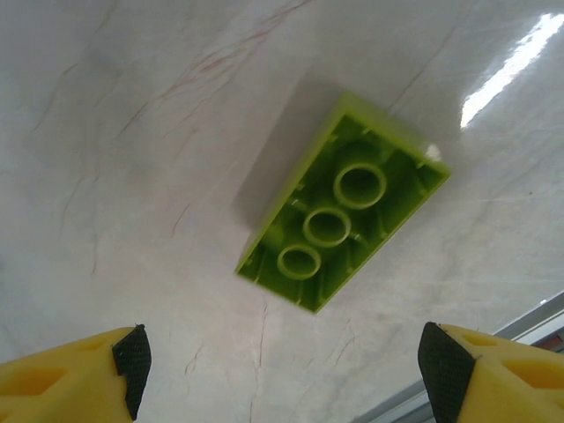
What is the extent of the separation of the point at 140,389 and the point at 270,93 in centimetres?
8.8

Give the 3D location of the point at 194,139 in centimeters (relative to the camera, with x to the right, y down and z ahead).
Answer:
(-2.8, -2.4, 11.5)

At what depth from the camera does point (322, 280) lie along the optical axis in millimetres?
118

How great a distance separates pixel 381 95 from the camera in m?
0.098

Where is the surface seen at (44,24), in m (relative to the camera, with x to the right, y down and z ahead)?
(-0.070, -0.056, 0.103)

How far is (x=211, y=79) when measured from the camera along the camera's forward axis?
0.104 m

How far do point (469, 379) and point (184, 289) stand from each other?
11.7 cm

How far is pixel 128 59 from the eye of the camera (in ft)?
0.343

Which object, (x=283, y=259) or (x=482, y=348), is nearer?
(x=482, y=348)

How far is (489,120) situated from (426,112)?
0.018 m

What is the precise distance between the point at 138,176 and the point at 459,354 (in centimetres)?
11.3

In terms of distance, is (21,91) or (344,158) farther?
(21,91)

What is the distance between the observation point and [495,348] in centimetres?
7.3

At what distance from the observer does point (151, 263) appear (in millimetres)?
149

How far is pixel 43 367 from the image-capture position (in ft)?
0.226

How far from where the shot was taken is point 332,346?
160 millimetres

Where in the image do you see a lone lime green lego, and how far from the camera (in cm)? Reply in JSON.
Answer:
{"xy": [344, 217], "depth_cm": 9.7}

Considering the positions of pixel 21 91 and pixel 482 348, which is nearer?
pixel 482 348
